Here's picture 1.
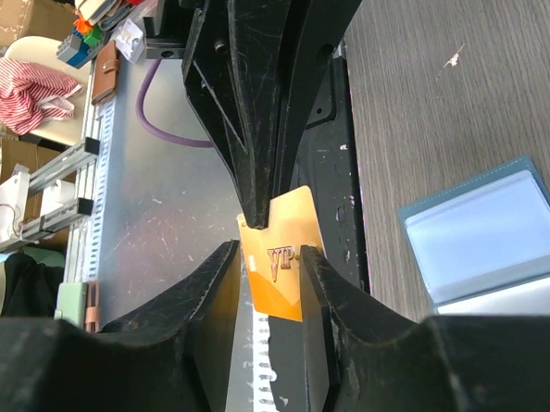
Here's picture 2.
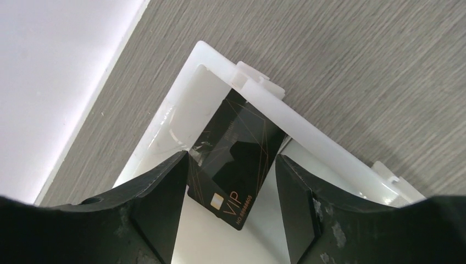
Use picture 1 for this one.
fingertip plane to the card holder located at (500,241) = 7.6 centimetres
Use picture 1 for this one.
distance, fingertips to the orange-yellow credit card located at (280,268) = 3.3 centimetres
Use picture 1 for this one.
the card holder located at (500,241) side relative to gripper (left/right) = right
